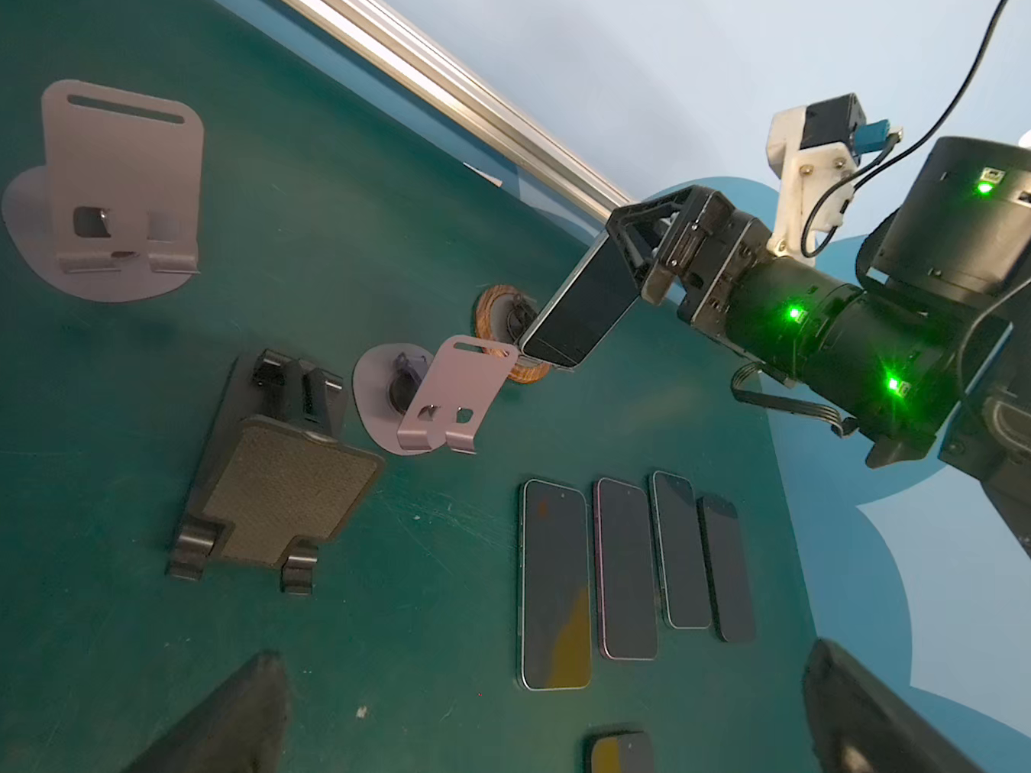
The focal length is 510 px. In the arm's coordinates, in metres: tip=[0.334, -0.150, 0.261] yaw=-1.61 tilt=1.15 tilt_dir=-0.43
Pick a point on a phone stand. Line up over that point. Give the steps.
Phone stand: at (495, 310)
Spot straight below the gripper: (207, 693)
Error right in the picture ≈ 0.144 m
Error up in the picture ≈ 0.278 m
Picture right, in the arm's axes = (cos(yaw), sin(yaw)) = (cos(-1.61), sin(-1.61)) = (-0.039, -0.999)
Picture up, in the arm's axes = (-sin(yaw), cos(yaw)) = (0.999, -0.039)
Move = error right × picture right + error up × picture up = 0.144 × (-0.039, -0.999) + 0.278 × (0.999, -0.039) = (0.272, -0.155) m
Goal = tip + move = (0.334, -0.150) + (0.272, -0.155) = (0.606, -0.305) m
Length of the move = √(0.272² + (-0.155)²) = 0.313 m
Lined up before the move (within 0.02 m)? 0.313 ≥ 0.02, so no
